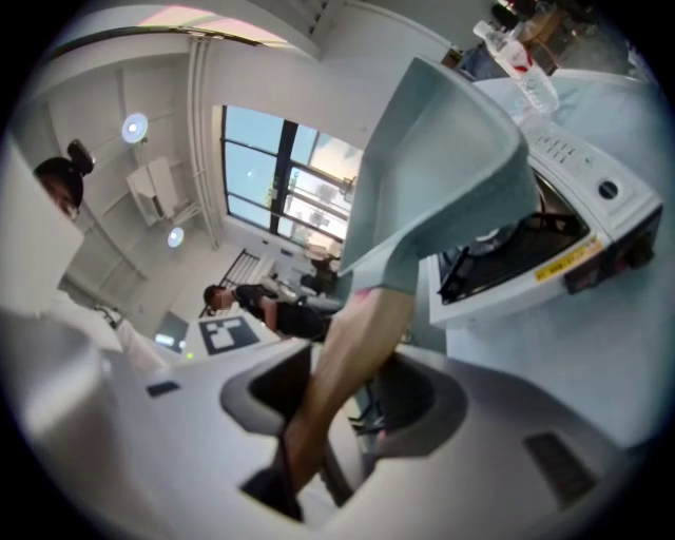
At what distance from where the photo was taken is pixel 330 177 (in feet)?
11.007

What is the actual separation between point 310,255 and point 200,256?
4273mm

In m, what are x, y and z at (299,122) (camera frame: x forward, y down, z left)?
(2.299, -2.626, 0.779)

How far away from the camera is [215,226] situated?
4.755 m

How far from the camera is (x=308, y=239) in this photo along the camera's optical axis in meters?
4.974

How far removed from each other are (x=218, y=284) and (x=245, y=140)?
4.530 metres

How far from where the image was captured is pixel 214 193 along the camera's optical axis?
390.0cm

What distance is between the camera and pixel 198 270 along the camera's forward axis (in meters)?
4.560

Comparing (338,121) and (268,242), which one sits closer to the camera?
(338,121)

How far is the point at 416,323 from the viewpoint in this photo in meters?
1.299

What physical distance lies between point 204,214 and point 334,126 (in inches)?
181.27

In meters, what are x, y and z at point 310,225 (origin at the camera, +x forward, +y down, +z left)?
(4.520, -1.163, 0.894)

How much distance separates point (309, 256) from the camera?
498.1cm

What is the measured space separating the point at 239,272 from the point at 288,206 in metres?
3.112

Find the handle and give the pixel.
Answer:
(343, 379)

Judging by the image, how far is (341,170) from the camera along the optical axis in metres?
3.187

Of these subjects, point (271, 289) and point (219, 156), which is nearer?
point (271, 289)

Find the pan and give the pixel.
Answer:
(444, 178)

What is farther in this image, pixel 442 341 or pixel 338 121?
pixel 338 121
